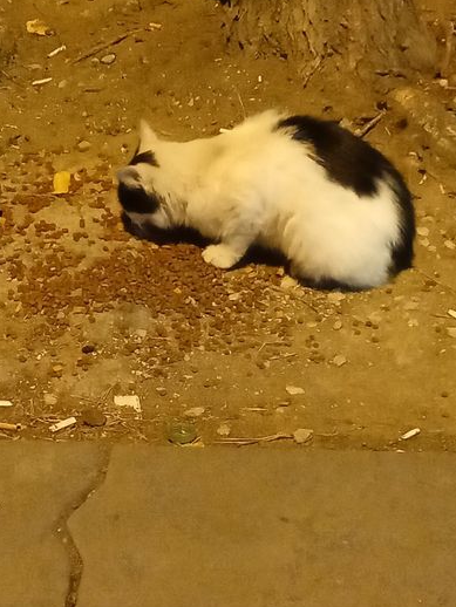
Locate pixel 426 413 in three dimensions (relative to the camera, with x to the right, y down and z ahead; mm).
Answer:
(580, 321, 2802)

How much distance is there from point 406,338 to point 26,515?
1.33m

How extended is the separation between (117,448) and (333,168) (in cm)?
122

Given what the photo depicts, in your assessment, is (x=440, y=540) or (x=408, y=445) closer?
(x=440, y=540)

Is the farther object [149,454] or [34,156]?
[34,156]

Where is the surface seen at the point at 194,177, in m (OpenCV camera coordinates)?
(-0.12, -0.44, 3.35)

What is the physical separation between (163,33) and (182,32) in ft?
0.29

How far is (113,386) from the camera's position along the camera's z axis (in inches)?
115

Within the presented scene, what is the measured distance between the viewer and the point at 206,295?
3.23 meters

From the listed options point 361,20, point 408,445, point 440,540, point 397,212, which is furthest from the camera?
point 361,20

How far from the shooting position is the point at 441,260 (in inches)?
132

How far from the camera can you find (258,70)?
4.01 m

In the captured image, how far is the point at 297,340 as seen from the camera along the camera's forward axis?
306 centimetres

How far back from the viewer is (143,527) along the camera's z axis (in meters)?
2.33

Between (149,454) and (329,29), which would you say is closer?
(149,454)

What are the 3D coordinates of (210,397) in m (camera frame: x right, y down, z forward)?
(-0.05, 0.28, 2.88)

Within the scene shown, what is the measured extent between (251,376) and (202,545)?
2.47ft

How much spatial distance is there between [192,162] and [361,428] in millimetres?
1178

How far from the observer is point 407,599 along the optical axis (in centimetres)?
216

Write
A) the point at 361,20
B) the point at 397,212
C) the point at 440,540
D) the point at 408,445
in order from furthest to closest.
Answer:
the point at 361,20 → the point at 397,212 → the point at 408,445 → the point at 440,540

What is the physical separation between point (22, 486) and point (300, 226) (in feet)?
4.18

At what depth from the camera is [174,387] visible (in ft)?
9.58

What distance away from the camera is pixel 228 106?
3938mm
